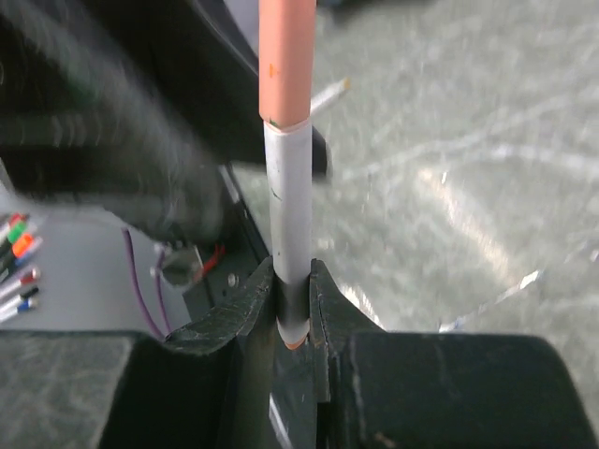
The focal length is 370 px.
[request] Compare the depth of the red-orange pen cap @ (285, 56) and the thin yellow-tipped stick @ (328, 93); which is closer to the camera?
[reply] The red-orange pen cap.
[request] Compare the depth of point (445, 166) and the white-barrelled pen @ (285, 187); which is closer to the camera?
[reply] The white-barrelled pen @ (285, 187).
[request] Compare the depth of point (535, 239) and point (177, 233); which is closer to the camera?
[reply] Point (535, 239).
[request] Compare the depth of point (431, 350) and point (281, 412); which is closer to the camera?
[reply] Point (431, 350).
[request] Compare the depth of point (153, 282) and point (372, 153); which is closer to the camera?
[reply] Point (372, 153).
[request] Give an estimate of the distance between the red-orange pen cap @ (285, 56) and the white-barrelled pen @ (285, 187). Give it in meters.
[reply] 0.035 m.
